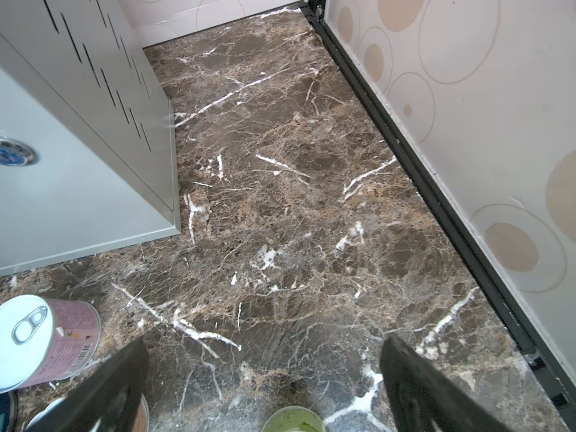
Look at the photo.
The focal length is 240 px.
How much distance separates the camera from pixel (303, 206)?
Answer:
31.6 centimeters or so.
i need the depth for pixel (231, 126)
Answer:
Somewhere near 36.6 centimeters.
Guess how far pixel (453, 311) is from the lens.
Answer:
It's about 27.4 centimeters away.
